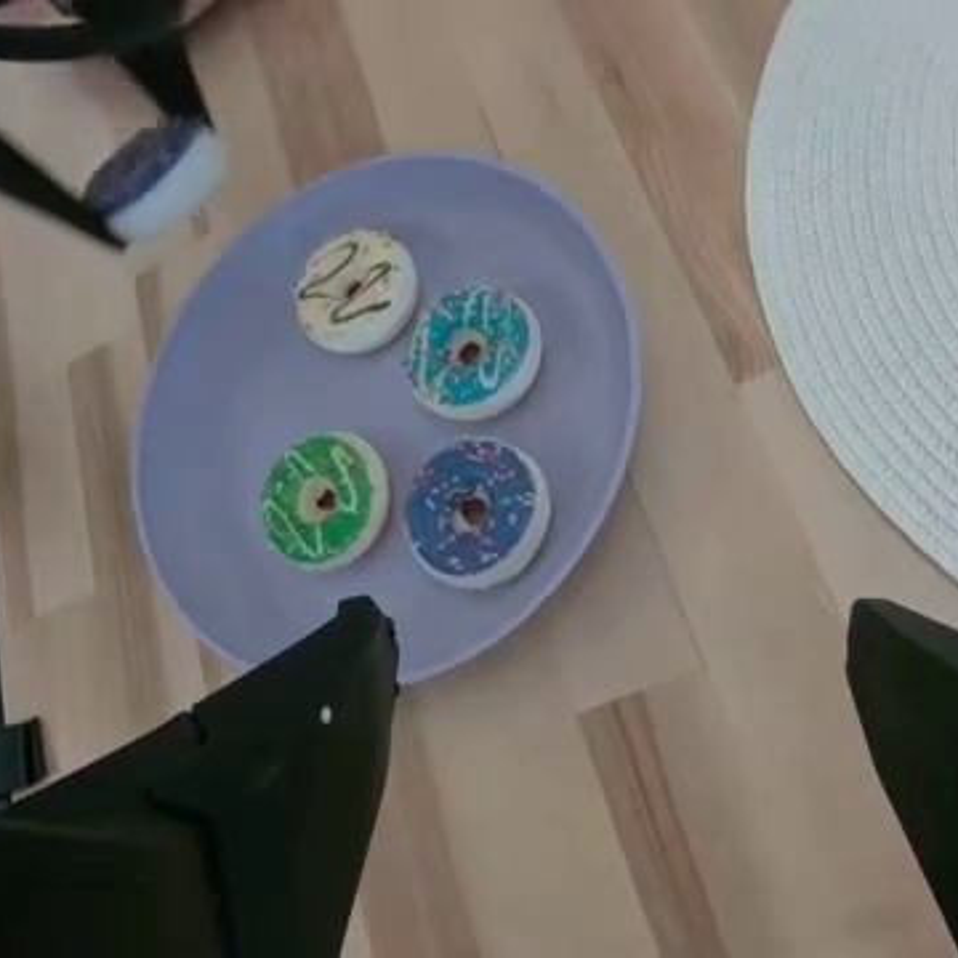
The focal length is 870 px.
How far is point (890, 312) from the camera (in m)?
0.272
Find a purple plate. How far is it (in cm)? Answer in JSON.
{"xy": [254, 389], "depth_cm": 33.9}
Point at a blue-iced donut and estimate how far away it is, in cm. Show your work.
Pixel: (477, 506)
Opposite edges: (477, 440), (477, 586)
Span in the image = 586 − 440 = 146 px
Real span ≈ 4.8 cm
Distance from the camera = focal length × real span / span in the image = 870 × 4.8 / 146 = 28.6 cm
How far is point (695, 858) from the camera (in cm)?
24.9
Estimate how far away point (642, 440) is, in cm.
28.8
